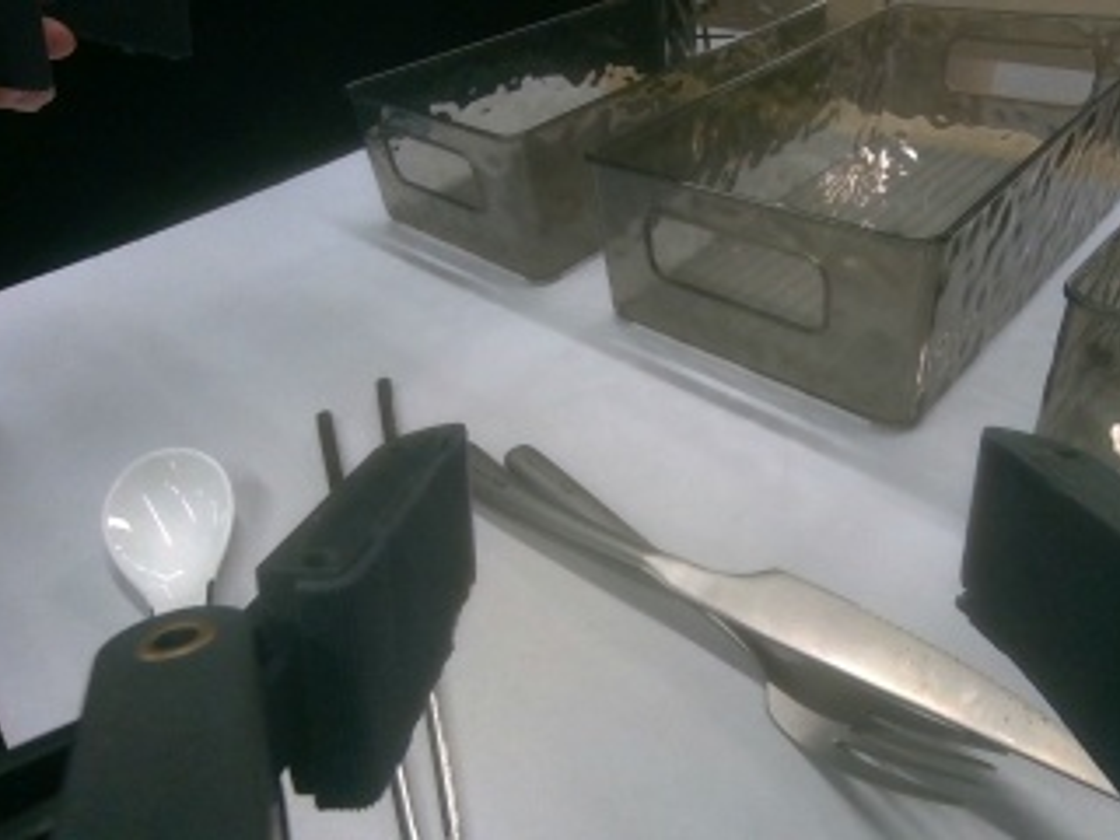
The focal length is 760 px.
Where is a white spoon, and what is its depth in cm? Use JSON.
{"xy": [169, 502], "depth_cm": 26.6}
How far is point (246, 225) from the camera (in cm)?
48.4
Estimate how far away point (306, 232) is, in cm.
46.5
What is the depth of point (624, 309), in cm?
34.6
